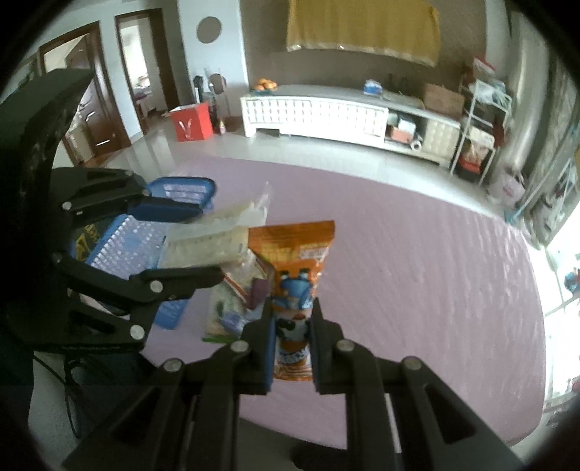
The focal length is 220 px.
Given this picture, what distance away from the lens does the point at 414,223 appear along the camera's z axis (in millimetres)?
409

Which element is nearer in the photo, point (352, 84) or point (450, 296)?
point (450, 296)

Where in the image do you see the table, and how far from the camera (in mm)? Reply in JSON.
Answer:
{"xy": [417, 271], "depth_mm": 340}

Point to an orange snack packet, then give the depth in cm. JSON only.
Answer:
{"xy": [295, 267], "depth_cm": 9.2}

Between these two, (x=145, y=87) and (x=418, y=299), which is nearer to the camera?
(x=418, y=299)

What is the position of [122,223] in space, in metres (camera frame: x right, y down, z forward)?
(-0.283, -0.041, 0.299)

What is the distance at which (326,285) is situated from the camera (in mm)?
336

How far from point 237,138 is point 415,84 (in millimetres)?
1511

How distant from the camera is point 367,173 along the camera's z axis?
1.255 m

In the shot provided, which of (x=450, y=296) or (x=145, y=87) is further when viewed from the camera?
(x=145, y=87)

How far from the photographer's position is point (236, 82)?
5.039 ft

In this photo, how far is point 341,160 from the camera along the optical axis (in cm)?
134.9

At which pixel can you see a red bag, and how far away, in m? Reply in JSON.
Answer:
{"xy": [190, 121], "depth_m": 1.560}

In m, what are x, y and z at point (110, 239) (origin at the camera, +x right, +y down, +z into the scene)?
(-0.293, -0.014, 0.279)

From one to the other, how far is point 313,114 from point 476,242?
4.579 feet

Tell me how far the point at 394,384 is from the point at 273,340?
53mm

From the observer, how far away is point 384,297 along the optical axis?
318 millimetres

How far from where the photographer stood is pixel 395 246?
0.376m

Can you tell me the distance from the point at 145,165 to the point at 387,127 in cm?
200.2

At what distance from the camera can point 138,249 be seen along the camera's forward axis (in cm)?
33.4

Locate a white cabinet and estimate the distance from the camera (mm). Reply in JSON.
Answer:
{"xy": [315, 112], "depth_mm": 1356}
